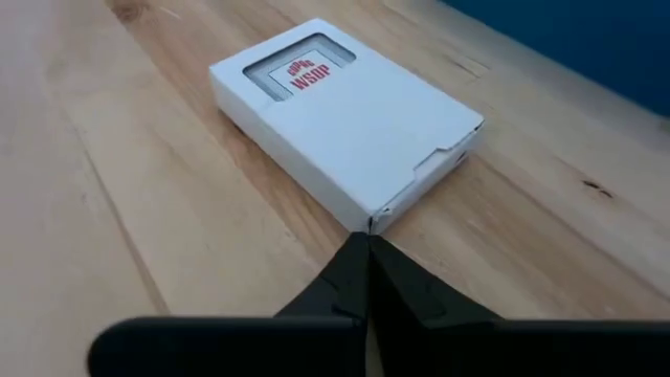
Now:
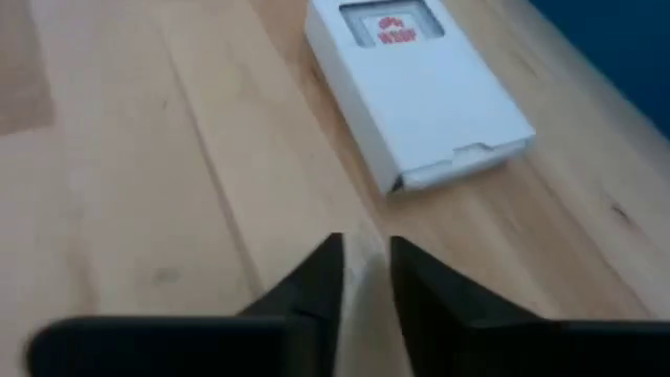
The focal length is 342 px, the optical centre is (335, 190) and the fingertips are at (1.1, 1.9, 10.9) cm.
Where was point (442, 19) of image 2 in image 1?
[346, 44]
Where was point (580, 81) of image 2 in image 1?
[514, 57]
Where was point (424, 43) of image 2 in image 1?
[340, 73]
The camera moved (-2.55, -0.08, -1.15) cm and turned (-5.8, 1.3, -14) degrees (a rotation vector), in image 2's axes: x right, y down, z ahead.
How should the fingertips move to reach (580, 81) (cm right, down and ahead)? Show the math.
Match in image 1: (514, 57)
Lens distortion: small
Corrected for the turn = (514, 57) rotated by (5.8, -1.3, 14) degrees = (543, 66)
Parallax in x = 543 - 580 = -37 px
Pixels from centre = 543 - 335 = 208 px
Depth = (focal length * move right - pixels from centre * move ahead) / parallax = (342 * (-2.55) - 208 * (-1.15)) / (-37) = (-872.1 - (-239.2)) / (-37) = -632.9 / (-37) = 17.1 cm
Right of the camera ~ 12.4 cm
Down from the camera ~ -5.5 cm
Offset = (right, down, depth) - fingertips = (12.4, -5.5, 17.1) - (1.1, 1.9, 10.9) = (11.3, -7.4, 6.2) cm
Would the fingertips close on that exact spot? no
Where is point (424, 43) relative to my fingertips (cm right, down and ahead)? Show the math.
Match in image 1: (340, 73)
Lens distortion: small
Corrected for the turn = (340, 73) rotated by (5.8, -1.3, 14) degrees = (366, 37)
Parallax in x = 366 - 424 = -58 px
Pixels from centre = 366 - 335 = 31 px
Depth = (focal length * move right - pixels from centre * move ahead) / parallax = (342 * (-2.55) - 31 * (-1.15)) / (-58) = (-872.1 - (-35.65)) / (-58) = -836.45 / (-58) = 14.4 cm
Right of the camera = (x - centre x) * depth / focal length = (424 - 335) * 14.4 / 342 = 3.7 cm
Down from the camera = (y - centre y) * depth / focal length = (43 - 190) * 14.4 / 342 = -6.2 cm
Offset = (right, down, depth) - fingertips = (3.7, -6.2, 14.4) - (1.1, 1.9, 10.9) = (2.6, -8.1, 3.5) cm
Would the fingertips close on that exact spot? no
